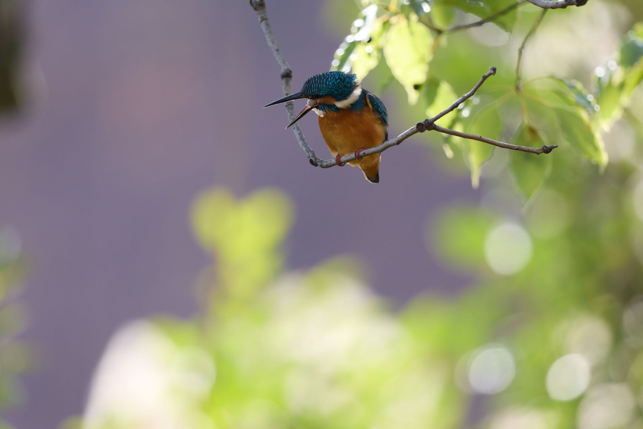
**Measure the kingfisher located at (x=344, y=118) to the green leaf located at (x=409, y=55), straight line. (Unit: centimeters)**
That's roughly 10.1 centimeters.

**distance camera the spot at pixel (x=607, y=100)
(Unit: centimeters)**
Depth: 59.0 centimeters.

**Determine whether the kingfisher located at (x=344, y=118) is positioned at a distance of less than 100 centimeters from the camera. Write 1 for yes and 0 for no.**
1

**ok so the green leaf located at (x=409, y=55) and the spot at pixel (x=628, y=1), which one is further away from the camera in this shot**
That's the spot at pixel (x=628, y=1).

